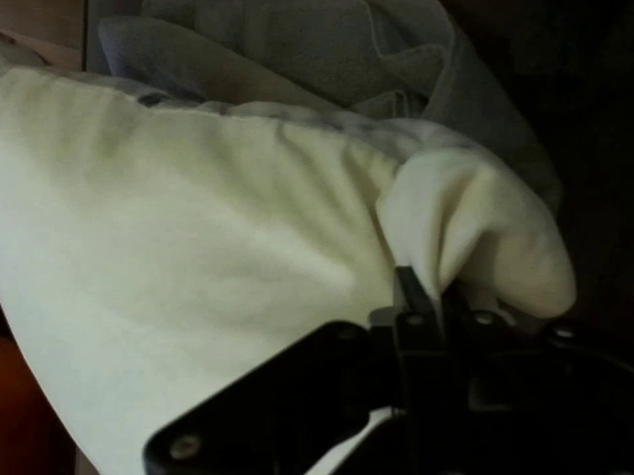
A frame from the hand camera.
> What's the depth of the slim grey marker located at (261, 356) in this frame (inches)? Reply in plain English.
I'd need a view that shows the slim grey marker, and this one doesn't.
> Do you have the white fabric in sight? Return a boolean.
True
